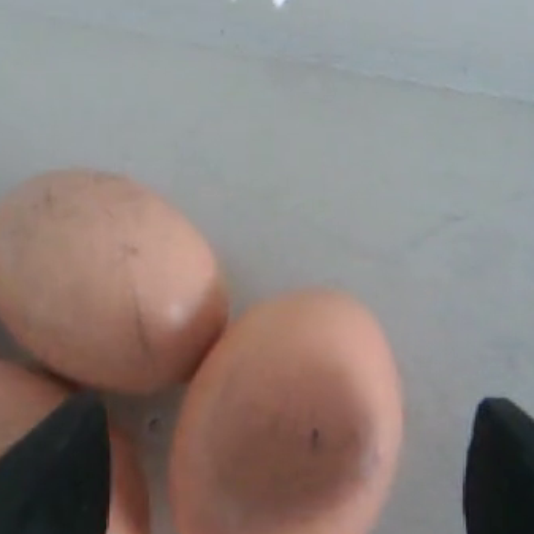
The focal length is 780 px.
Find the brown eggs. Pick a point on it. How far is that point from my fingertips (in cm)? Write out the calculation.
Where the fingertips would meet: pixel (293, 450), depth ≈ 12.0 cm
Brown eggs: pixel (287, 442), depth ≈ 13.2 cm
Forward = object depth − fingertip depth = 13.2 − 12.0 = 1.2 cm
Right of the fingertips ≈ -0.1 cm
Down from the fingertips ≈ 0.2 cm
Distance = √(forward² + right² + down²) = √(1.2² + (-0.1)² + 0.2²) = 1.2 cm
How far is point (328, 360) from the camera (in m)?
0.136
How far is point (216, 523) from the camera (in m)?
0.136
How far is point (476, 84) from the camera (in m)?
0.196
